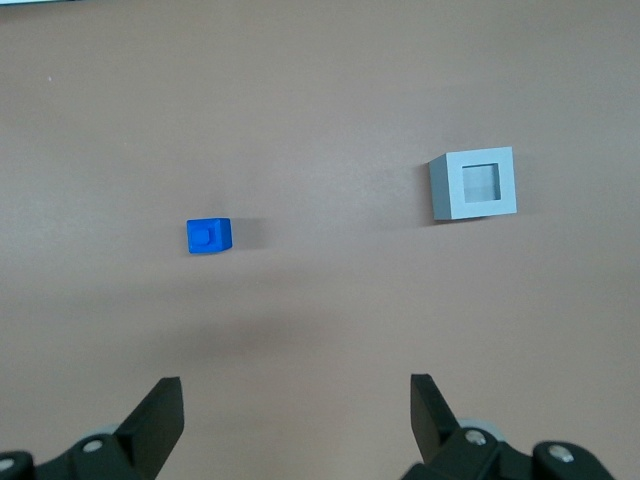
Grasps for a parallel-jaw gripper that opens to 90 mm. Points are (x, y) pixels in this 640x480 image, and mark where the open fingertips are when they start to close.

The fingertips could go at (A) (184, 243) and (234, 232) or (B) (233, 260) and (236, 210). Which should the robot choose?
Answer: A

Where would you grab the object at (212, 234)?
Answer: [[184, 214], [233, 253]]

